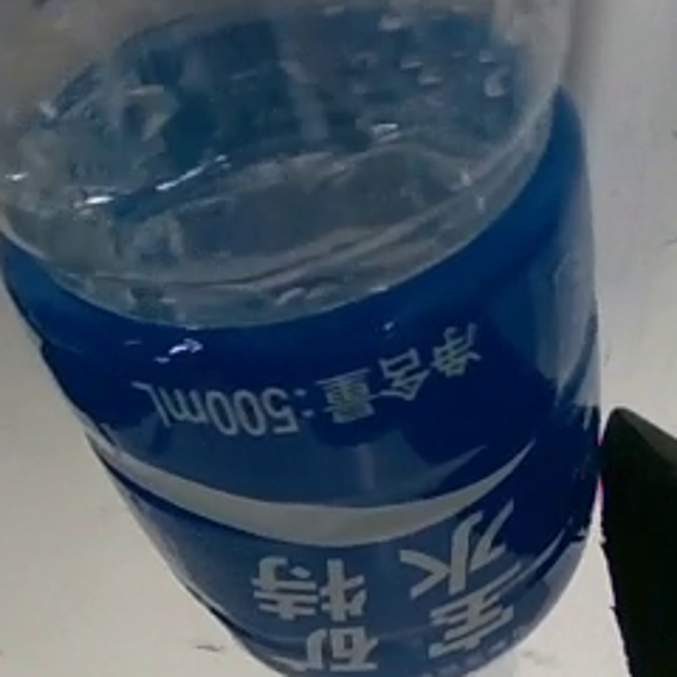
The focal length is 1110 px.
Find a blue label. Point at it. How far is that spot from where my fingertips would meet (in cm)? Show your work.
Where the fingertips would meet: at (286, 427), depth ≈ 14.9 cm
Blue label: at (362, 478), depth ≈ 11.0 cm
Ahead = object depth - fingertip depth = 11.0 - 14.9 = -3.9 cm
Right of the fingertips ≈ 0.9 cm
Down from the fingertips ≈ 0.1 cm
Distance = sqrt(ahead^2 + right^2 + down^2) = sqrt((-3.9)^2 + 0.9^2 + 0.1^2) = 4.0 cm
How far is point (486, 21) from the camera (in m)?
0.14
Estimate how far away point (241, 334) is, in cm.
10.2
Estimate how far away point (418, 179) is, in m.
0.11
